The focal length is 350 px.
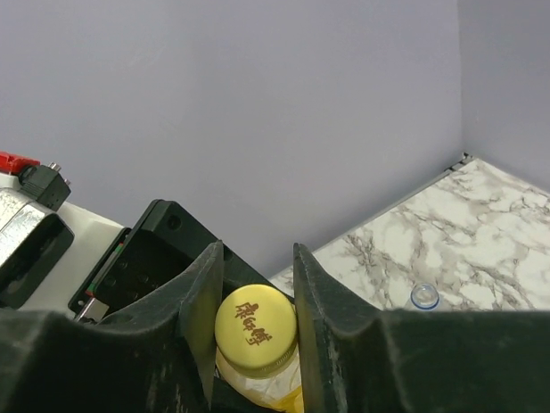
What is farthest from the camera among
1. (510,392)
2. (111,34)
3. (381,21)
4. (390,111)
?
(390,111)

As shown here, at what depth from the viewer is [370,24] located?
1.962ft

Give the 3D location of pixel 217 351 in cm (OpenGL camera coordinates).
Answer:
(-1.7, -4.3, -10.3)

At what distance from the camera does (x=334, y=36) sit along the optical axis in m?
0.586

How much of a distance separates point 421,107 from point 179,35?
50.8cm

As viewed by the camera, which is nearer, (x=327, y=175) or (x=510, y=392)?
(x=510, y=392)

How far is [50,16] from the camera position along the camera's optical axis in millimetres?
435

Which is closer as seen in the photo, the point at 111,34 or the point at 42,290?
the point at 42,290

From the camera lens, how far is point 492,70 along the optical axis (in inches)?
25.92

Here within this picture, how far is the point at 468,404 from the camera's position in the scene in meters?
0.029

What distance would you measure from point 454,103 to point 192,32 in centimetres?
58.2

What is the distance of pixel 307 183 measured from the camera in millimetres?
728

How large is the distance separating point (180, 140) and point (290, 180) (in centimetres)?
23.3

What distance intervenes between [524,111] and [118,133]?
71.8cm

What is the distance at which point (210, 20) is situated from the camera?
1.652ft

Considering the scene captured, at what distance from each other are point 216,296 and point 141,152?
51.9 centimetres

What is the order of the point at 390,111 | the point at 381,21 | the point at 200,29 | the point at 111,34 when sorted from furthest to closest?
the point at 390,111 → the point at 381,21 → the point at 200,29 → the point at 111,34

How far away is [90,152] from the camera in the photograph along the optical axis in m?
0.537

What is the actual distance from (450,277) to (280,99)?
1.466 feet

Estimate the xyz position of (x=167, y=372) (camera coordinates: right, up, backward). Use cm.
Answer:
(-1.9, -2.9, -6.1)

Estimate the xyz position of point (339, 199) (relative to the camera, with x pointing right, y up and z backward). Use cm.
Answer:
(14.3, 1.6, -78.3)

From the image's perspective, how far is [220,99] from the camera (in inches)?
22.41

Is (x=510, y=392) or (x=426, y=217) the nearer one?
(x=510, y=392)
